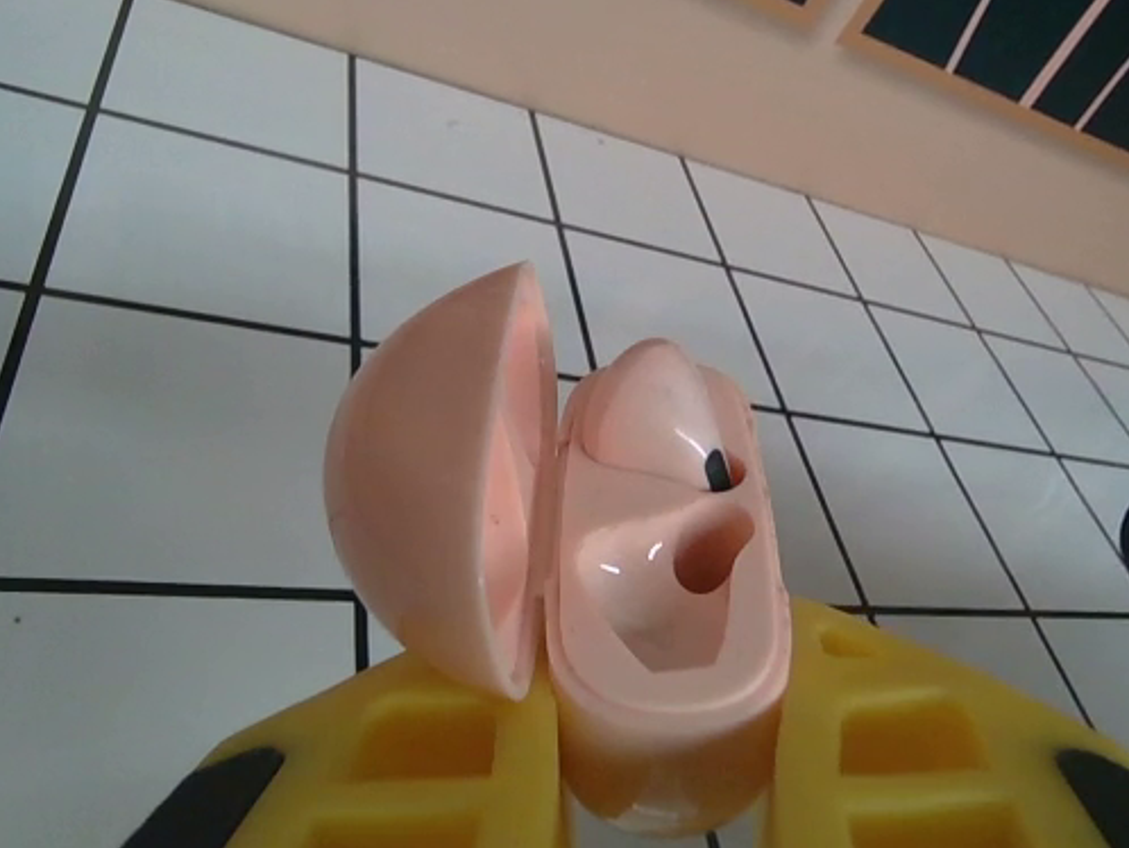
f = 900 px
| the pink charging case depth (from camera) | 6.7 centimetres |
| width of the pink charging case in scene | 4.3 centimetres |
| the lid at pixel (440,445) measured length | 3.2 centimetres |
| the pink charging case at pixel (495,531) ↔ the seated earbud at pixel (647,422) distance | 2.2 centimetres |
